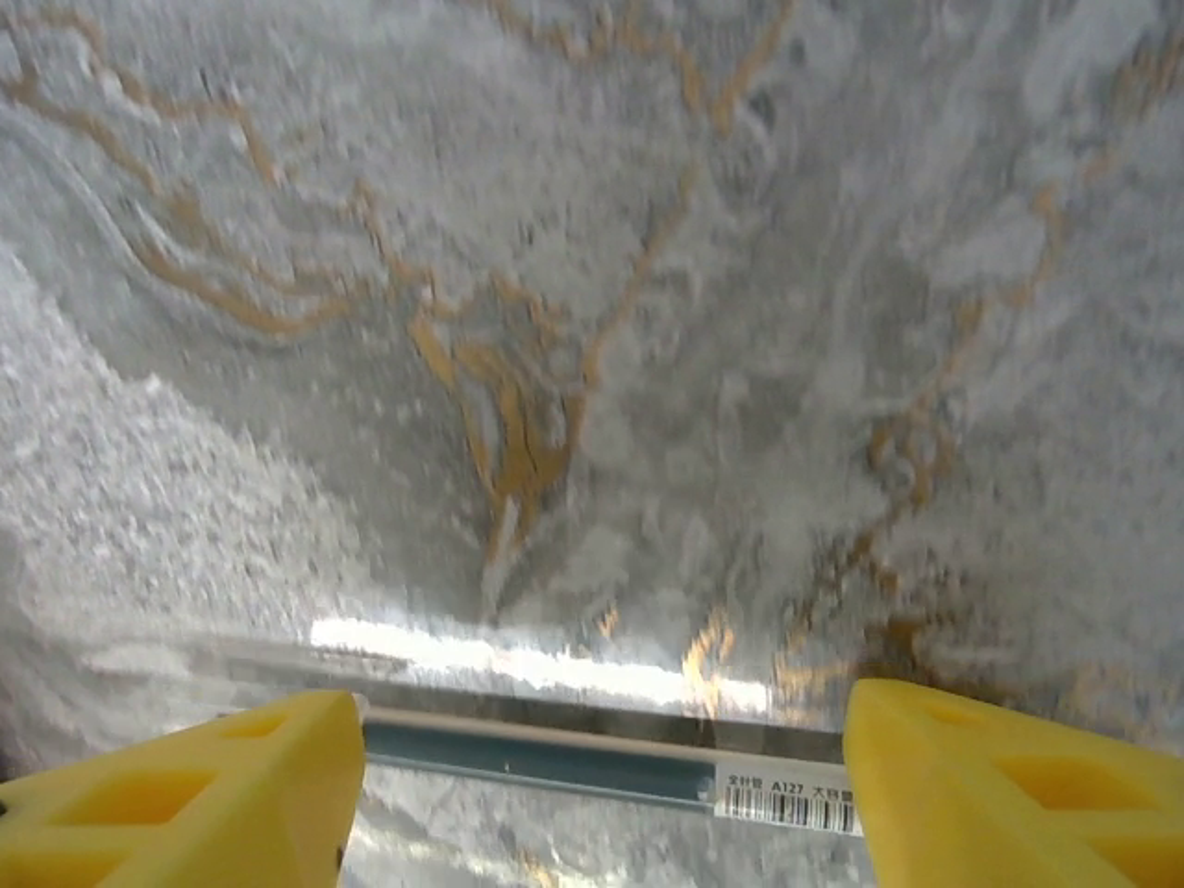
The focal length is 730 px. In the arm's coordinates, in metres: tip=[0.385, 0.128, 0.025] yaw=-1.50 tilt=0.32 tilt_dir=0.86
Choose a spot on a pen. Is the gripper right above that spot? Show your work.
Pen: at (592, 761)
Where the gripper would land: (620, 673)
Gap right in the picture ≈ -0.004 m
Gap up in the picture ≈ -0.016 m
Picture right, in the arm's axes = (cos(yaw), sin(yaw)) = (cos(-1.50), sin(-1.50)) = (0.071, -0.997)
Picture up, in the arm's axes = (-sin(yaw), cos(yaw)) = (0.997, 0.071)
Move = gap right * picture right + gap up * picture up = -0.004 * (0.071, -0.997) + (-0.016) * (0.997, 0.071) = (-0.016, 0.003) m
New position = tip + move = (0.385, 0.128) + (-0.016, 0.003) = (0.369, 0.131) m
Length of the move = sqrt((-0.016)^2 + 0.003^2) = 0.016 m
Lined up (within 0.02 m)? 0.016 < 0.02, so yes
